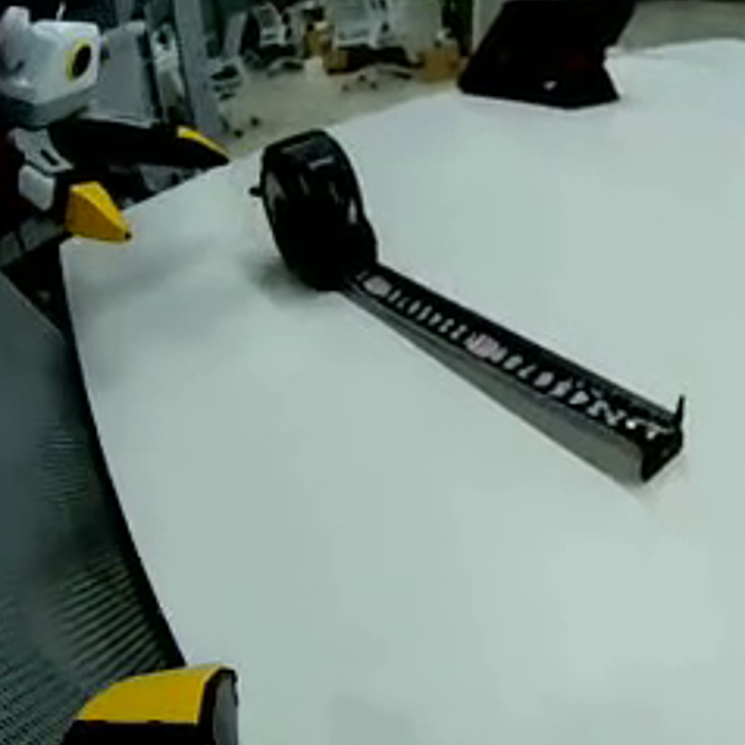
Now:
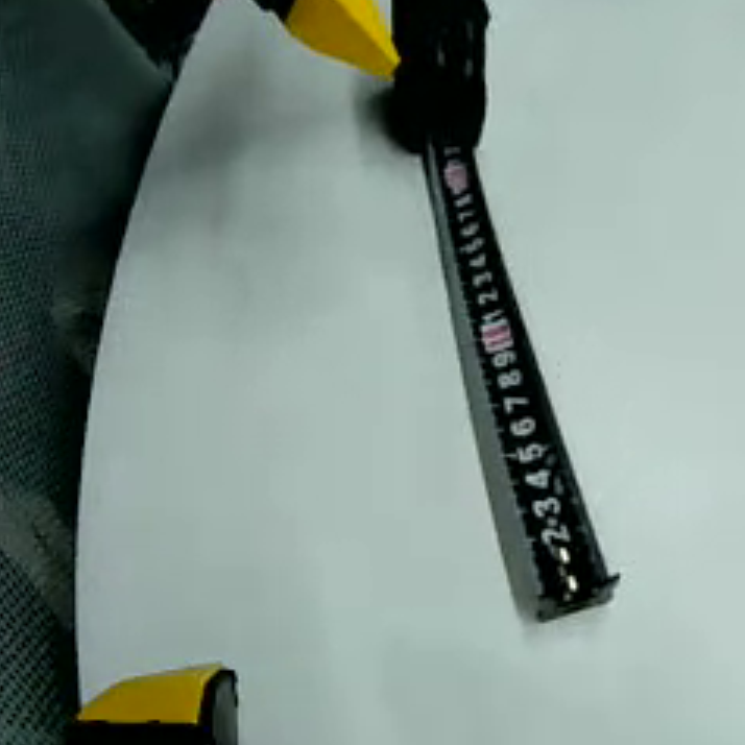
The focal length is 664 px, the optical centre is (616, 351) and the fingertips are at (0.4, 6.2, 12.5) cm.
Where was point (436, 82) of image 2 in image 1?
[330, 223]
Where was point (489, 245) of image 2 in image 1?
[440, 304]
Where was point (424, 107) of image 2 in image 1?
[322, 255]
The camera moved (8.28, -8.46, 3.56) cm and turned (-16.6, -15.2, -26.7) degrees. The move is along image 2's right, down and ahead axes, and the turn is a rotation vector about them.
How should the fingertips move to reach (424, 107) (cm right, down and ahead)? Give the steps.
Same point in image 1: (322, 255)
Lens distortion: large, but it mostly cancels out here
Without the rotation = (322, 255) rotated by (16.6, 15.2, 26.7) degrees = (610, -27)
Parallax in x = 610 - 424 = 186 px
Pixels from centre = 610 - 616 = -6 px
Depth = (focal length * move right - pixels from centre * move ahead) / parallax = (664 * 8.28 - (-6) * 3.56) / 186 = (5497.92 - (-21.36)) / 186 = 5519.28 / 186 = 29.7 cm
Right of the camera ~ -9.3 cm
Down from the camera ~ -11.8 cm
Offset = (right, down, depth) - fingertips = (-9.3, -11.8, 29.7) - (0.4, 6.2, 12.5) = (-9.7, -18.0, 17.2) cm
Would the fingertips close on that exact spot? no
